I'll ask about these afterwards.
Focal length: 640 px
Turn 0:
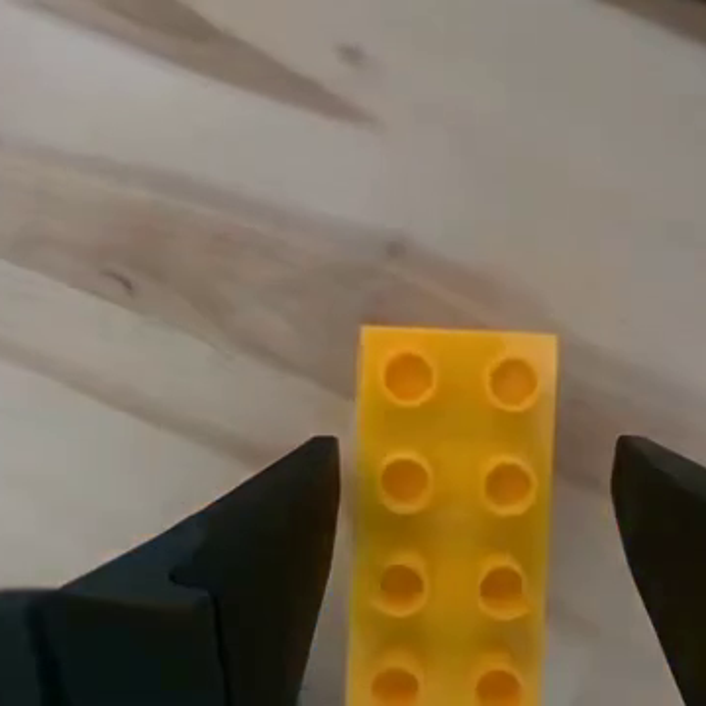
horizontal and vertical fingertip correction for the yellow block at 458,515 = left: 0.4 centimetres and down: 0.5 centimetres
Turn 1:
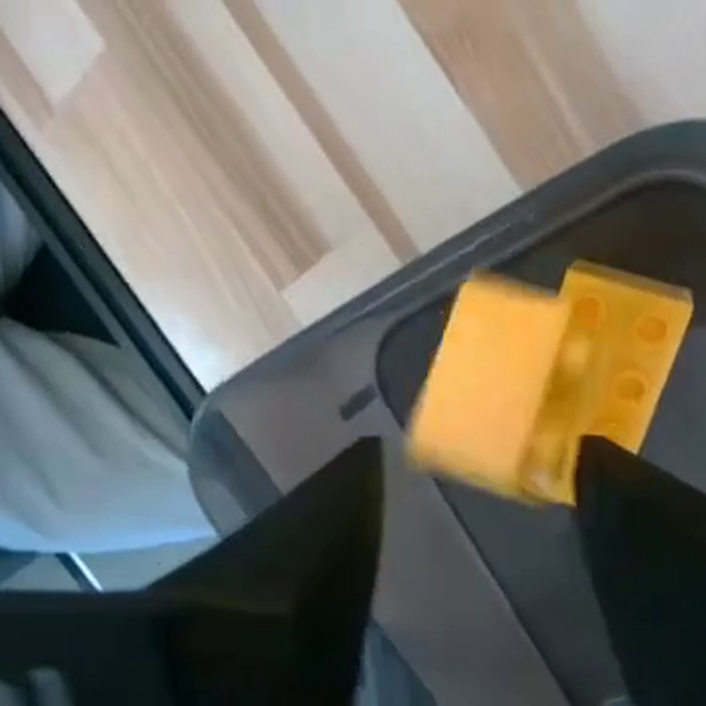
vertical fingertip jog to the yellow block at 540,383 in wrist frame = up: 0.6 centimetres
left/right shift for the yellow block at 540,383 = right: 1.3 centimetres
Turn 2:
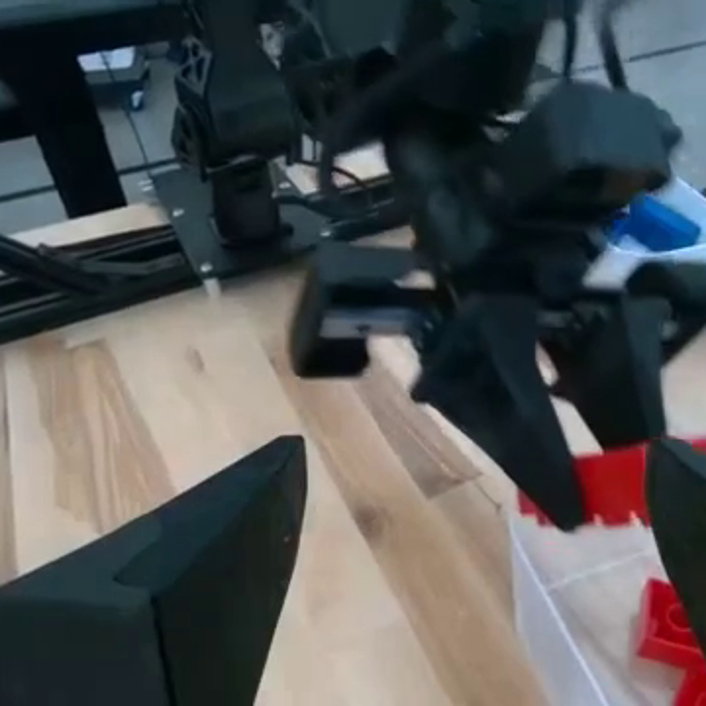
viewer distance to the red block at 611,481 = 19.9 centimetres
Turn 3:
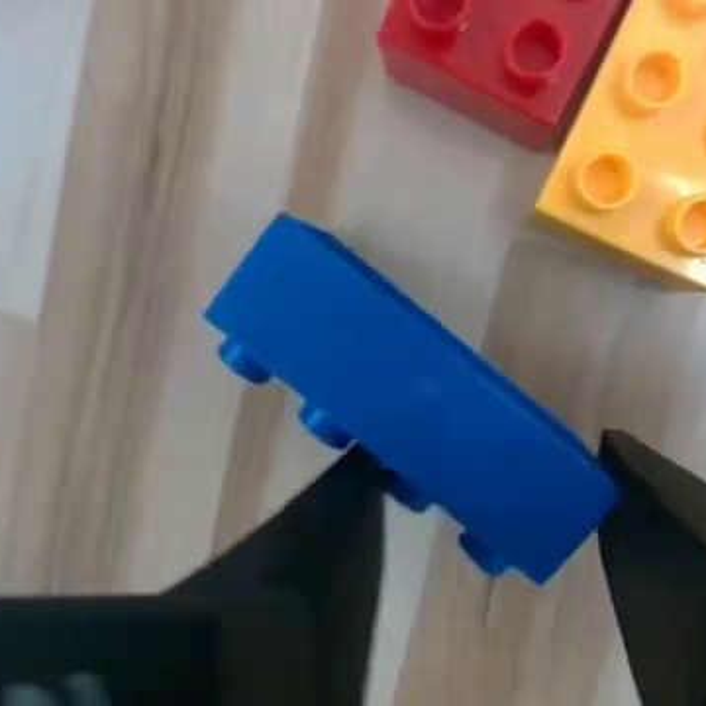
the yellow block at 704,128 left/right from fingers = right: 3.2 centimetres
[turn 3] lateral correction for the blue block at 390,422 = left
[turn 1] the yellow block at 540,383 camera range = 12.7 centimetres
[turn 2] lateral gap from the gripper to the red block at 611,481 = right: 4.9 centimetres
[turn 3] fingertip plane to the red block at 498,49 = 1.1 centimetres
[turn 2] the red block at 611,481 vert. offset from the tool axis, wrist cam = down: 5.1 centimetres
